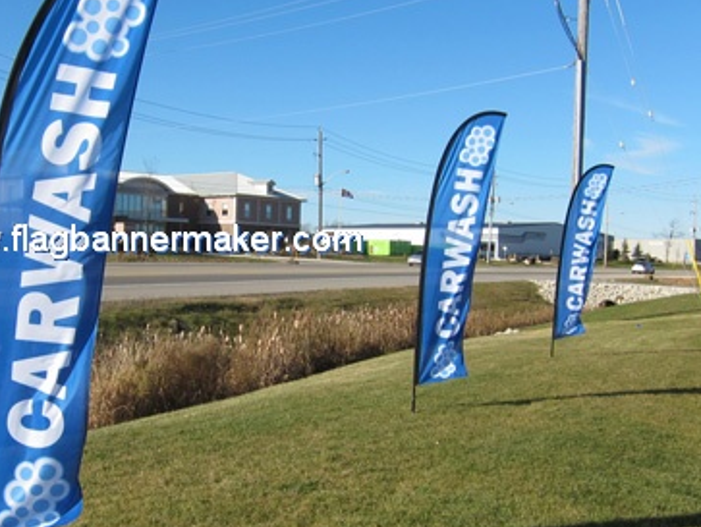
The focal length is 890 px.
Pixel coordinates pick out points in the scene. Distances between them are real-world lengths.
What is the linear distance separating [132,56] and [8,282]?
1215 millimetres

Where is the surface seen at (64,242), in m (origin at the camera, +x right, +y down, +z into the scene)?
(-1.31, -0.10, 4.01)

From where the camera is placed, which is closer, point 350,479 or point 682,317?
point 350,479

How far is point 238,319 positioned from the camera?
71.5 feet

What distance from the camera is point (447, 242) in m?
9.44

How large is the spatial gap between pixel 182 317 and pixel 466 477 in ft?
48.1

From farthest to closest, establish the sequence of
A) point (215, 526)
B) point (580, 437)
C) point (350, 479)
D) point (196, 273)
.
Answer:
point (196, 273)
point (580, 437)
point (350, 479)
point (215, 526)

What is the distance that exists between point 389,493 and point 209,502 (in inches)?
50.2

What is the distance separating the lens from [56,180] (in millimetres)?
3977

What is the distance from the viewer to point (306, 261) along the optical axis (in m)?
71.6

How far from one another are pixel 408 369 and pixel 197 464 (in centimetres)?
622

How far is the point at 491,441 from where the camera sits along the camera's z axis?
26.1ft

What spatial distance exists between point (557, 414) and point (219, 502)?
14.2ft

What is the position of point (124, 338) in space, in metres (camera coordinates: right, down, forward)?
(-4.01, 1.34, 15.52)

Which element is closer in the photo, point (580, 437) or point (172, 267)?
point (580, 437)

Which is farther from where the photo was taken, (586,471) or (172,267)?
(172,267)

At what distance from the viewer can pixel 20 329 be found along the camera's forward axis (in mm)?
3985

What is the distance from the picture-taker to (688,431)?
28.1ft

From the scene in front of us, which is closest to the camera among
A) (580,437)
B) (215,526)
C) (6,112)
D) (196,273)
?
(6,112)

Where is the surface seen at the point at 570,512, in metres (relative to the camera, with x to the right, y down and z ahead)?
(1.44, 1.64, 5.97)

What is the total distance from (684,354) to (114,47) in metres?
11.6

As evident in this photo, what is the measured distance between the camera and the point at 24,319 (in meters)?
3.99

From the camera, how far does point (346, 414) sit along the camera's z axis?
30.7 ft
